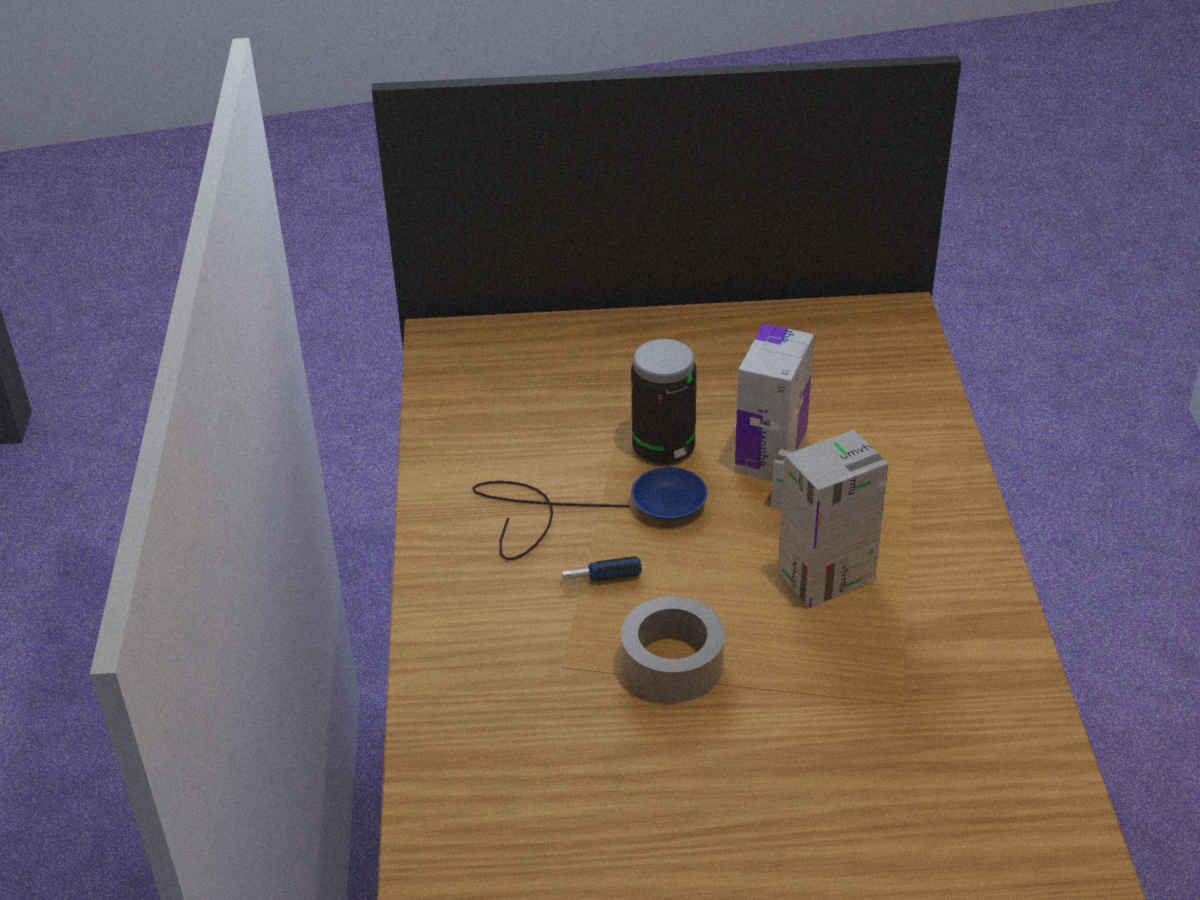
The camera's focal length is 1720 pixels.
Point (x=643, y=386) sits 2.09m from the camera.
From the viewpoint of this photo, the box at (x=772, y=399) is 2.06m away.
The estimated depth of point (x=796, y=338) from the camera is 2.09m.
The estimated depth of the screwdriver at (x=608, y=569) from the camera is 2.00m.
